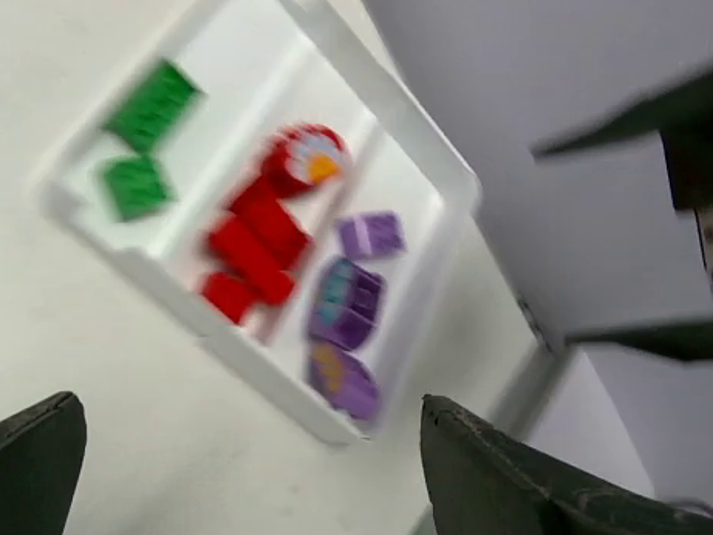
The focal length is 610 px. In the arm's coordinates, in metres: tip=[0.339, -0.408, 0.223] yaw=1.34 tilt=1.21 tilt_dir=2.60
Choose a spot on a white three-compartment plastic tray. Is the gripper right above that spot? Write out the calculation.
White three-compartment plastic tray: at (274, 64)
Going straight down, the gripper lands at: (9, 440)
Error right in the picture ≈ 0.159 m
Error up in the picture ≈ 0.283 m
Picture right, in the arm's axes = (cos(yaw), sin(yaw)) = (cos(1.34), sin(1.34)) = (0.229, 0.973)
Picture up, in the arm's axes = (-sin(yaw), cos(yaw)) = (-0.973, 0.229)
Move = error right * picture right + error up * picture up = 0.159 * (0.229, 0.973) + 0.283 * (-0.973, 0.229) = (-0.239, 0.220) m
Target = tip + move = (0.339, -0.408) + (-0.239, 0.220) = (0.100, -0.188) m
Distance to move = sqrt((-0.239)^2 + 0.220^2) = 0.325 m
Lined up (within 0.02 m)? 0.325 >= 0.02, so no
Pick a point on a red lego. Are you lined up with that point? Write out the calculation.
Red lego: at (226, 291)
Going straight down, the gripper lands at: (9, 440)
Error right in the picture ≈ 0.114 m
Error up in the picture ≈ 0.093 m
Picture right, in the arm's axes = (cos(yaw), sin(yaw)) = (cos(1.34), sin(1.34)) = (0.229, 0.973)
Picture up, in the arm's axes = (-sin(yaw), cos(yaw)) = (-0.973, 0.229)
Move = error right * picture right + error up * picture up = 0.114 * (0.229, 0.973) + 0.093 * (-0.973, 0.229) = (-0.064, 0.132) m
Target = tip + move = (0.339, -0.408) + (-0.064, 0.132) = (0.275, -0.276) m
Distance to move = sqrt((-0.064)^2 + 0.132^2) = 0.147 m
Lined up (within 0.02 m)? 0.147 >= 0.02, so no
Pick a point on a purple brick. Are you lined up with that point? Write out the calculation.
Purple brick: at (370, 234)
Going straight down, the gripper lands at: (9, 440)
Error right in the picture ≈ 0.240 m
Error up in the picture ≈ 0.161 m
Picture right, in the arm's axes = (cos(yaw), sin(yaw)) = (cos(1.34), sin(1.34)) = (0.229, 0.973)
Picture up, in the arm's axes = (-sin(yaw), cos(yaw)) = (-0.973, 0.229)
Move = error right * picture right + error up * picture up = 0.240 * (0.229, 0.973) + 0.161 * (-0.973, 0.229) = (-0.102, 0.270) m
Target = tip + move = (0.339, -0.408) + (-0.102, 0.270) = (0.237, -0.138) m
Distance to move = sqrt((-0.102)^2 + 0.270^2) = 0.289 m
Lined up (within 0.02 m)? 0.289 >= 0.02, so no
